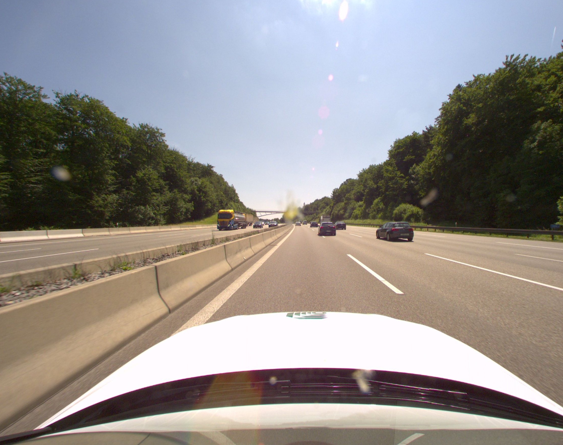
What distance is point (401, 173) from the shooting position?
69.1m

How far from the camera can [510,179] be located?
3226 cm

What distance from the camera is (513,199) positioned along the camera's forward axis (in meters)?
27.8

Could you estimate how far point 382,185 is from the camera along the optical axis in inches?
3021

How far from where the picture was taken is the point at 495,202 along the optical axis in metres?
34.0

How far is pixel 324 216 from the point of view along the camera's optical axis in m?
73.1

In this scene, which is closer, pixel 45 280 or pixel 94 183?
pixel 45 280

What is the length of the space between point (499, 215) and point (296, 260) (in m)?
35.1

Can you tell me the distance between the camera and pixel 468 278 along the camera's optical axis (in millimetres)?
5936

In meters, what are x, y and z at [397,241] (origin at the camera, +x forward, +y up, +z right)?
(16.83, -1.36, 8.27)

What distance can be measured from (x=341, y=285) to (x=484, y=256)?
25.7 ft

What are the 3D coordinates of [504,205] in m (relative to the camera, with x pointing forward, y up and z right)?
(30.10, 2.21, 29.77)

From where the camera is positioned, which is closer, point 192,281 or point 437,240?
point 192,281

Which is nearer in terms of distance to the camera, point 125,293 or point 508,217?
point 125,293

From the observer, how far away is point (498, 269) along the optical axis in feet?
22.6

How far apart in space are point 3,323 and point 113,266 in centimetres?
346

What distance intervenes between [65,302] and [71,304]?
86 mm

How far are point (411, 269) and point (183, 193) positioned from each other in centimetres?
7788

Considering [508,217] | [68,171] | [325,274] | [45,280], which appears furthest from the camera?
[68,171]

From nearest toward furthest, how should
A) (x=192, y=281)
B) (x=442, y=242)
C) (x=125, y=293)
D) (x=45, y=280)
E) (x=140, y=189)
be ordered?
(x=125, y=293) < (x=45, y=280) < (x=192, y=281) < (x=442, y=242) < (x=140, y=189)

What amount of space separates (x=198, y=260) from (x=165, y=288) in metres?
1.38

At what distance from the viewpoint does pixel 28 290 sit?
12.2 ft

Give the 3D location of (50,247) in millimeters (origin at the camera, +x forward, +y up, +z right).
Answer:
(6989, -645, -5940)
